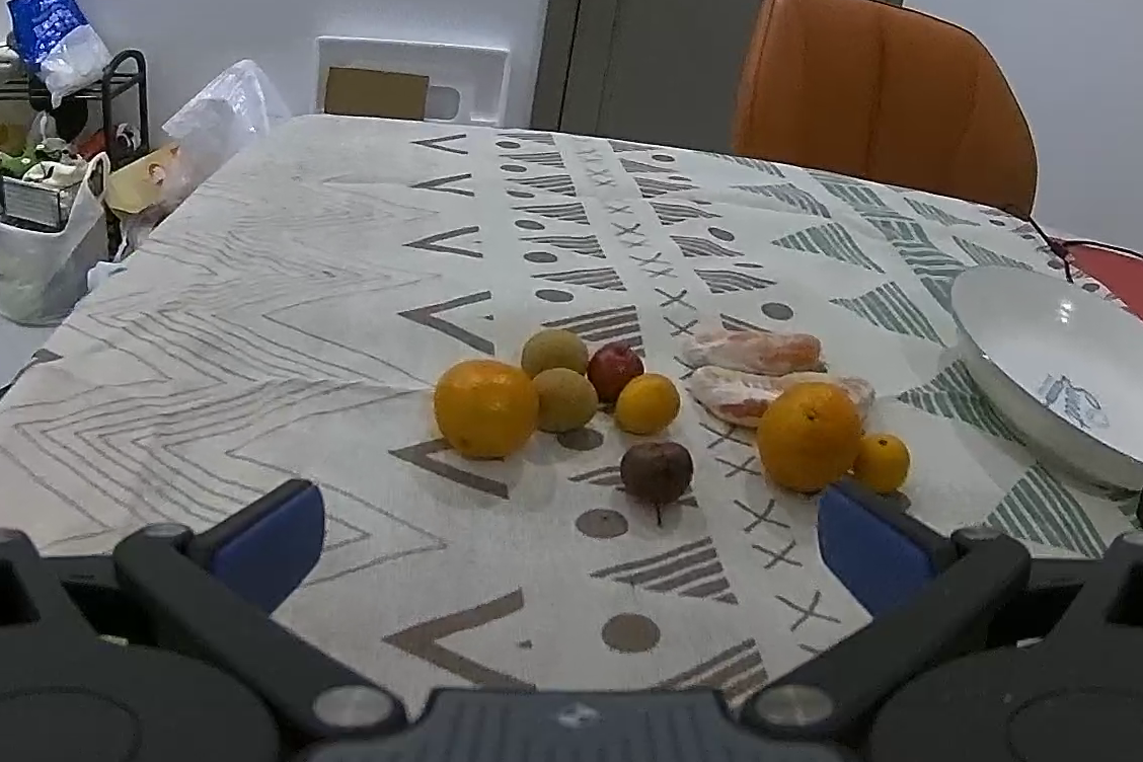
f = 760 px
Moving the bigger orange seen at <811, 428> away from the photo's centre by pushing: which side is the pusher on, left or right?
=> Left.
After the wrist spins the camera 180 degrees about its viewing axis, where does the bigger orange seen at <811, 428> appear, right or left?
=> Left.
